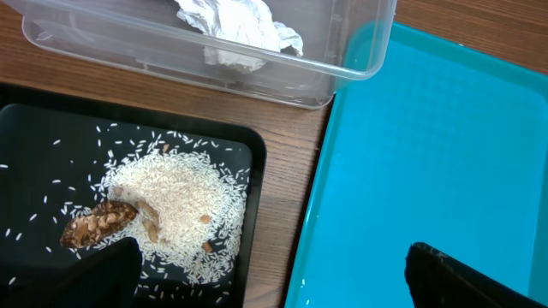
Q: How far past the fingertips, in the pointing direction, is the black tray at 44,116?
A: 0.186 metres
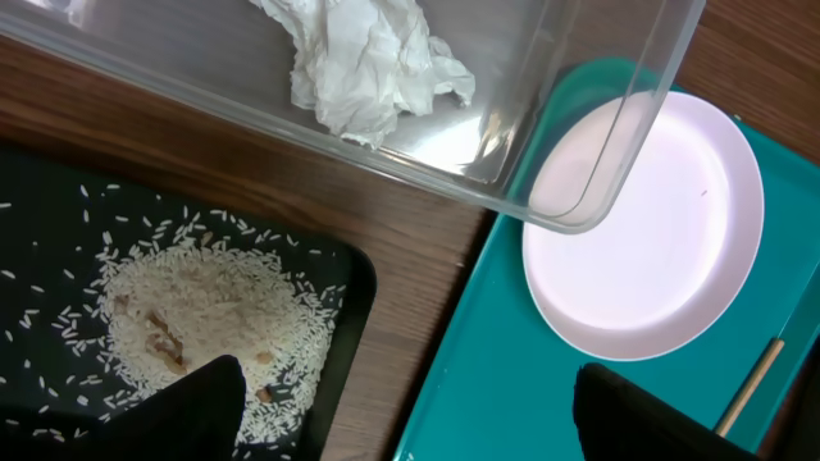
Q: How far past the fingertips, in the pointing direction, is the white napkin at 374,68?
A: 0.155 metres
